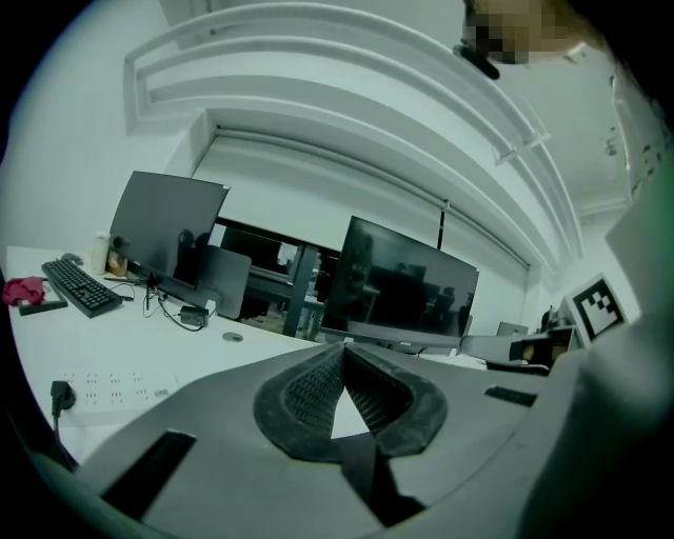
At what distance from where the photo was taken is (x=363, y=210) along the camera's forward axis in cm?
90.9

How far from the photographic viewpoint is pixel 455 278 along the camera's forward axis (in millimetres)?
532

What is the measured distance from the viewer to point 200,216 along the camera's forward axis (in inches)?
15.67

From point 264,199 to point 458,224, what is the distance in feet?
4.528

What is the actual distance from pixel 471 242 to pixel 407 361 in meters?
1.481

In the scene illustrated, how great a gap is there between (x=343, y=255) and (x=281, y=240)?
0.562 m

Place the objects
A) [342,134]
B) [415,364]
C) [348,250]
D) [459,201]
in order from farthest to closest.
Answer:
[459,201] > [342,134] > [348,250] > [415,364]

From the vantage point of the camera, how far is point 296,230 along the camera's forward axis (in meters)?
0.834

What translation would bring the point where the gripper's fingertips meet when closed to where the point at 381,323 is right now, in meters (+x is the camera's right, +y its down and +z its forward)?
(0.124, 0.121, 0.365)

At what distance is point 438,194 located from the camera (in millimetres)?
965

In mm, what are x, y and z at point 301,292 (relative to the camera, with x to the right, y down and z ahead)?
(-210, 132, 862)

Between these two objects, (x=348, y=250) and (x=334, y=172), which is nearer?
(x=348, y=250)

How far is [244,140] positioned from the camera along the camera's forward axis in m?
0.767

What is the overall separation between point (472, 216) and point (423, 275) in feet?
3.479

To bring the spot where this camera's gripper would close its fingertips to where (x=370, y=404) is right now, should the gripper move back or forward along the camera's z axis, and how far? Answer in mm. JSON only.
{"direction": "back", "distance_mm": 36}

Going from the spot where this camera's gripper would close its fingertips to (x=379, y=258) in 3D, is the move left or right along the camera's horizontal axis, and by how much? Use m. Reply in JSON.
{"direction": "right", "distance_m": 0.112}

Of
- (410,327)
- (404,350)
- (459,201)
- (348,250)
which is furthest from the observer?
(459,201)

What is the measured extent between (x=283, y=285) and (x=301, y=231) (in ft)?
1.057

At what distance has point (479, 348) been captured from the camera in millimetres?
134

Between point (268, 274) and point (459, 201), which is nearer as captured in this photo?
point (268, 274)

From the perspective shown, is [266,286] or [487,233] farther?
[487,233]

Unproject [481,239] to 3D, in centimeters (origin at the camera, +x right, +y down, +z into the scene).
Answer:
(125.6, -25.6, 112.1)

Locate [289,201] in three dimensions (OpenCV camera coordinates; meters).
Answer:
(-0.281, -0.372, 0.826)

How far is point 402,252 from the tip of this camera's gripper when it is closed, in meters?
0.433

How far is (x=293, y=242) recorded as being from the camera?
2.871 ft

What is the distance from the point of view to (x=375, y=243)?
0.465 meters

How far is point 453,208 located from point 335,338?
4.010ft
